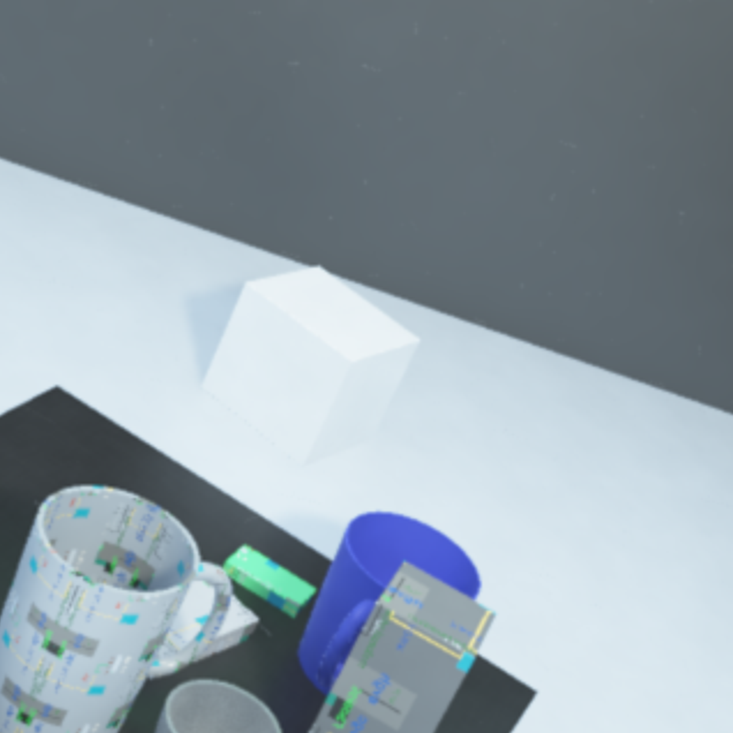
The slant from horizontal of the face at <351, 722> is 90 deg.
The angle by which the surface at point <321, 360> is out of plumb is 0 deg.
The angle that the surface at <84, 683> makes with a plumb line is 2 deg.
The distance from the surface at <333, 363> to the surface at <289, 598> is 8.1 inches.
